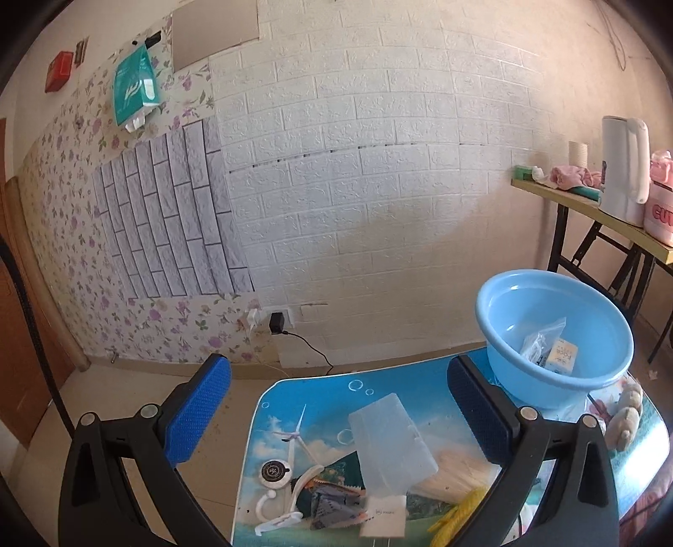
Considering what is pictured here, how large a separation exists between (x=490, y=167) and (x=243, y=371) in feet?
3.996

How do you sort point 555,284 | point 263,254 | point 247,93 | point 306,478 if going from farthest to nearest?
point 263,254 → point 247,93 → point 555,284 → point 306,478

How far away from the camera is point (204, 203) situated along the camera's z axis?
2.294 ft

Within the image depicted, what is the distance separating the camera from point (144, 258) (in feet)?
2.575

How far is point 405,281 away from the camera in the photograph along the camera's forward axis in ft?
2.698

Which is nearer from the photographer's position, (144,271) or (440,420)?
(440,420)

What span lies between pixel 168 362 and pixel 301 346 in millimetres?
740

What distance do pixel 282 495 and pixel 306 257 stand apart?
662mm

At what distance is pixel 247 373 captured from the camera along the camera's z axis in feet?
3.382

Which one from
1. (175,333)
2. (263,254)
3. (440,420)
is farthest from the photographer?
(175,333)

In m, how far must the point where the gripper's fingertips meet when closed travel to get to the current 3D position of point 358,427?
0.157

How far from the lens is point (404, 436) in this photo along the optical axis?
194mm

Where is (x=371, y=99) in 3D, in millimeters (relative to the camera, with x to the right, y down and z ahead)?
(90, -485, 564)

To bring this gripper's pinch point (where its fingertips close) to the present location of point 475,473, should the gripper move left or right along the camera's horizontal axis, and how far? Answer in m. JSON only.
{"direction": "right", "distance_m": 0.137}

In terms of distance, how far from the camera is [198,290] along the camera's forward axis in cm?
84.9

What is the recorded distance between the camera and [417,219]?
0.726 metres

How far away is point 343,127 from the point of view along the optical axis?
605 mm

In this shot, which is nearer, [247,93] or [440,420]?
[440,420]

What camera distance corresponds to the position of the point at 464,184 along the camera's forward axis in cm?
66.7

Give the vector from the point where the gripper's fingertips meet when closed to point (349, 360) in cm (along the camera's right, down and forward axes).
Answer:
(4.7, 27.9, 86.0)

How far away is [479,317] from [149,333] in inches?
50.50

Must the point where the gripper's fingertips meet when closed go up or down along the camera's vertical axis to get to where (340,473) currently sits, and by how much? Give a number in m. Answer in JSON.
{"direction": "down", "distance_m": 0.160}

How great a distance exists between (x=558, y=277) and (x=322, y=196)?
61.0 centimetres

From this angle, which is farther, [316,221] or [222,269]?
[222,269]

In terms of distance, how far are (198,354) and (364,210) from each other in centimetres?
93.4

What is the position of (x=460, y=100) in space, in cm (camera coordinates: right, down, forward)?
(35.1, -51.7, 54.4)

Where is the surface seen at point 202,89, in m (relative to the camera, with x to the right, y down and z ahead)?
(-0.399, -0.565, 0.523)
